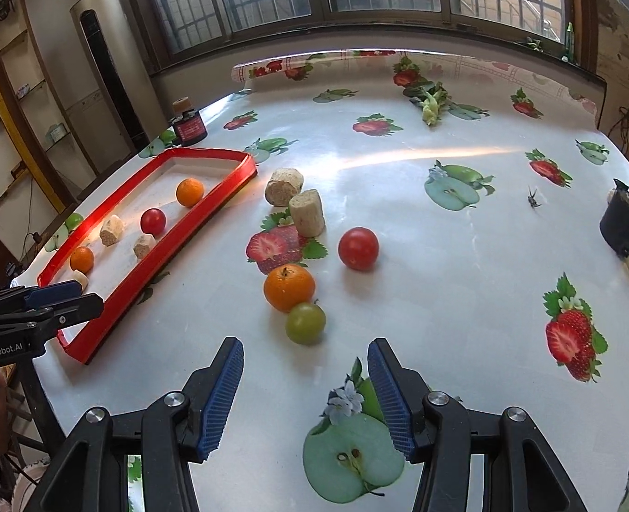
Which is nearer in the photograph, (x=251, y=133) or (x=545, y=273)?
(x=545, y=273)

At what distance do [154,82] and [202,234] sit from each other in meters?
2.233

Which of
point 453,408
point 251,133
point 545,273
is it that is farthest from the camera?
point 251,133

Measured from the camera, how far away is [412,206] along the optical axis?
0.261m

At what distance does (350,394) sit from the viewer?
15.9cm

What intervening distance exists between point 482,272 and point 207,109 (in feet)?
2.096

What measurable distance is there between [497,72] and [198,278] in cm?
66.3

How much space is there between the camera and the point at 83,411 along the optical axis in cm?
15.9

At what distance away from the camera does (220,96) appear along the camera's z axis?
1618mm

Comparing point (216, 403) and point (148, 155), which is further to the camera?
point (148, 155)

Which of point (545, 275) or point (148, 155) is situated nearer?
point (545, 275)

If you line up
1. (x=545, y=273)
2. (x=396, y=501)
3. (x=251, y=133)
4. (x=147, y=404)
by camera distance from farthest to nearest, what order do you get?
1. (x=251, y=133)
2. (x=545, y=273)
3. (x=147, y=404)
4. (x=396, y=501)

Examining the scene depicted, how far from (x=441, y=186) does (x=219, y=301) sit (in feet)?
0.805

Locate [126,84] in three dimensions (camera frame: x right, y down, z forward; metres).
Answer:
(-1.248, -1.187, 1.343)

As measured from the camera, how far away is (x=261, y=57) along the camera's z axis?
51.53 inches

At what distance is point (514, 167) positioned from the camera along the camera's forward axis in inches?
11.24

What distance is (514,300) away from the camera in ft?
0.582

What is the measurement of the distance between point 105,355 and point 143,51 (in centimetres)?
227.9

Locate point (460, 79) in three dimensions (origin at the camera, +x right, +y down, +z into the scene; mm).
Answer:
(314, -380, 461)

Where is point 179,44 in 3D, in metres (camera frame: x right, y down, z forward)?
(-1.011, -1.652, 1.554)

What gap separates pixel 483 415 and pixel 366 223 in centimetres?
20.2

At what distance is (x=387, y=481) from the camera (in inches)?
4.66

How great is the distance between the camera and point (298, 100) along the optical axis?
533 millimetres
